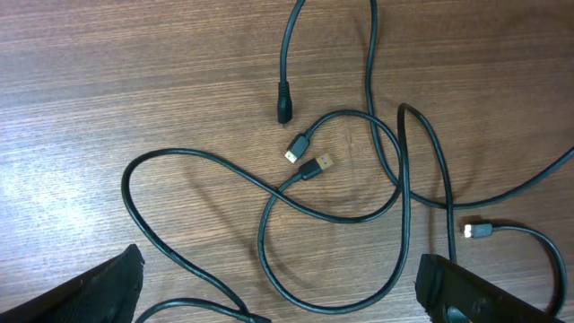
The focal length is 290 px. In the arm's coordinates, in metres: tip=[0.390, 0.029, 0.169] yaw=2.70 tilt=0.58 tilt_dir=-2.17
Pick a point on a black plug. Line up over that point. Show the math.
Black plug: at (283, 101)
Where the gripper would land: (265, 225)
Error right in the picture ≈ 0.013 m
Error up in the picture ≈ 0.110 m
Picture right, in the arm's axes = (cos(yaw), sin(yaw)) = (cos(2.70), sin(2.70)) = (-0.904, 0.427)
Picture up, in the arm's axes = (-sin(yaw), cos(yaw)) = (-0.427, -0.904)
Move = error right × picture right + error up × picture up = 0.013 × (-0.904, 0.427) + 0.110 × (-0.427, -0.904) = (-0.059, -0.094) m
New position = tip + move = (0.390, 0.029) + (-0.059, -0.094) = (0.331, -0.065) m
Length of the move = √((-0.059)² + (-0.094)²) = 0.111 m
Already lined up (within 0.02 m)? 0.111 ≥ 0.02, so no
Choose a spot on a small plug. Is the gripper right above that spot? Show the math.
Small plug: at (481, 230)
Where the gripper would land: (265, 225)
Error right in the picture ≈ 0.205 m
Error up in the picture ≈ -0.004 m
Picture right, in the arm's axes = (cos(yaw), sin(yaw)) = (cos(2.70), sin(2.70)) = (-0.904, 0.427)
Picture up, in the arm's axes = (-sin(yaw), cos(yaw)) = (-0.427, -0.904)
Move = error right × picture right + error up × picture up = 0.205 × (-0.904, 0.427) + (-0.004) × (-0.427, -0.904) = (-0.184, 0.091) m
New position = tip + move = (0.390, 0.029) + (-0.184, 0.091) = (0.206, 0.120) m
Length of the move = √((-0.184)² + 0.091²) = 0.205 m
Lined up (within 0.02 m)? 0.205 ≥ 0.02, so no
